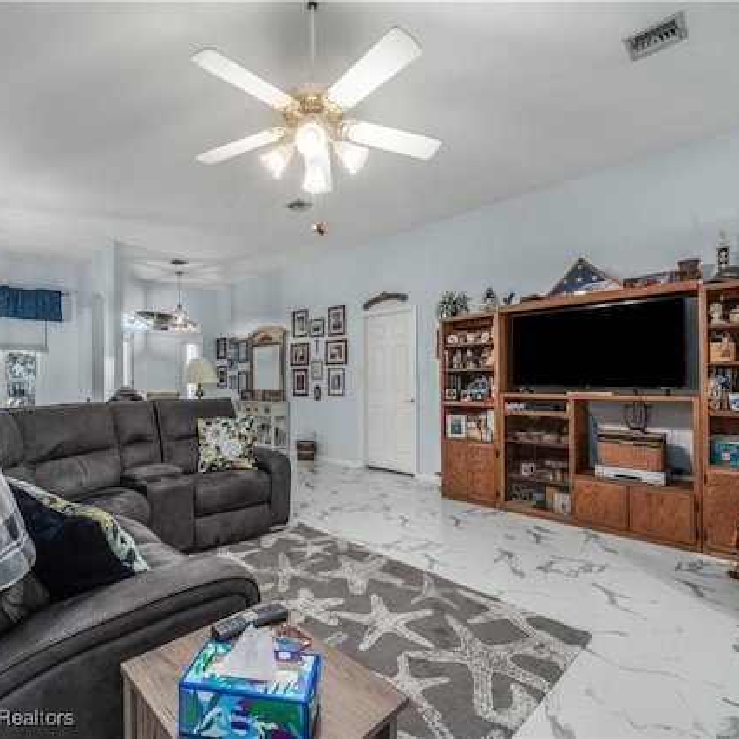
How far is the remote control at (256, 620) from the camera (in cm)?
113.0
